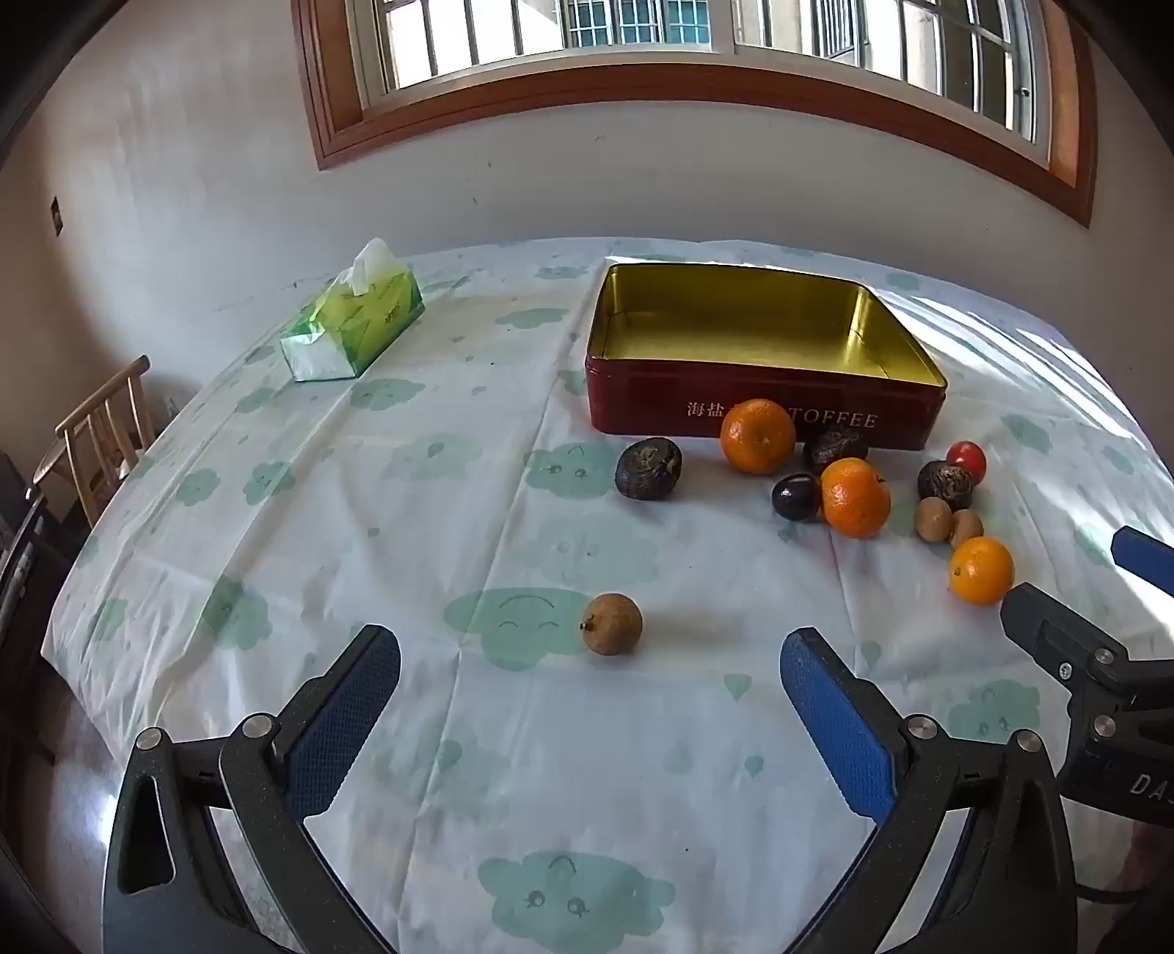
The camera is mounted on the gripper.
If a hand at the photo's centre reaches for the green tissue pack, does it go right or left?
left
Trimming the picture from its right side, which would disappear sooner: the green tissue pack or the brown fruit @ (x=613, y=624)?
the brown fruit
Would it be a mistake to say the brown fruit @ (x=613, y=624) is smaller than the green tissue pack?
no
